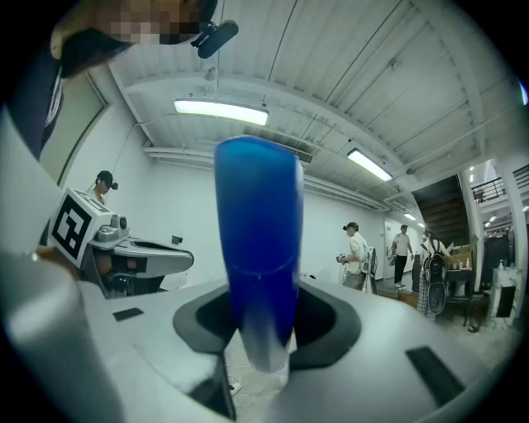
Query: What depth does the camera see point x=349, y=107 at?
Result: Roughly 3.9 ft
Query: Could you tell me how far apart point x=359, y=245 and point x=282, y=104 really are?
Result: Roughly 7.6 ft
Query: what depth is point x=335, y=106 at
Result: Roughly 4.0 ft
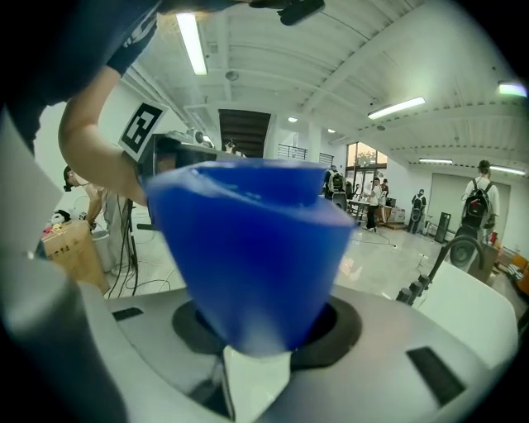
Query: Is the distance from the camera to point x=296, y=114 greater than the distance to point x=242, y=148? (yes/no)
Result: No
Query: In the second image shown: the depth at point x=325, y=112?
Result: Roughly 8.2 ft
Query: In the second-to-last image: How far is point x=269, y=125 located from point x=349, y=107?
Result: Roughly 3.9 ft
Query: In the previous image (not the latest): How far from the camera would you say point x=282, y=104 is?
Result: Roughly 4.5 ft
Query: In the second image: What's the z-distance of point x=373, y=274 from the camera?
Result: Roughly 4.3 ft
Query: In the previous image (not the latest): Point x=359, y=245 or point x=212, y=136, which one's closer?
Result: Point x=359, y=245
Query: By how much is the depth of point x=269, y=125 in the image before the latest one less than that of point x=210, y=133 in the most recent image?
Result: 7.1 ft
